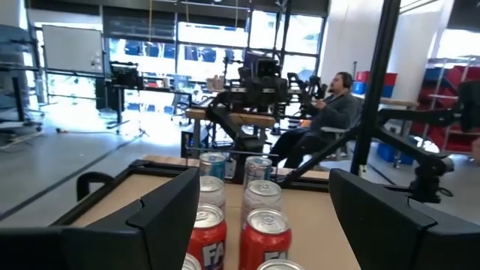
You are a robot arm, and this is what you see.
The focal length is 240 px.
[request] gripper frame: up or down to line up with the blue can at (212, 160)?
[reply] down
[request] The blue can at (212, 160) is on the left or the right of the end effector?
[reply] left
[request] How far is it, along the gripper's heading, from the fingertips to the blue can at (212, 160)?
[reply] around 33.6 cm
